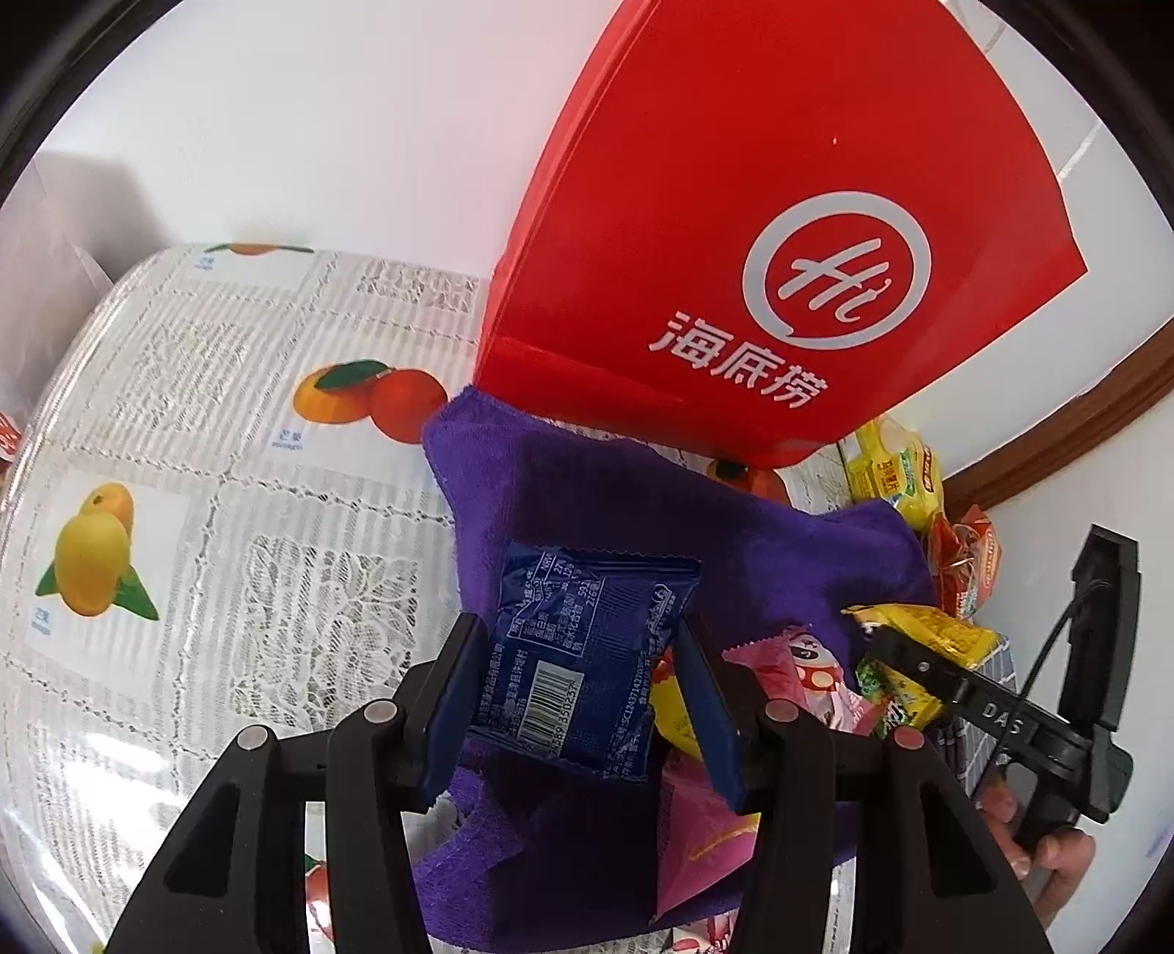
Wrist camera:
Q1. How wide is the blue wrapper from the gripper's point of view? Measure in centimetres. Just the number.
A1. 4.1

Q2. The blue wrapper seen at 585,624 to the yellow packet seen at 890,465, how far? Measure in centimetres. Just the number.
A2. 35.1

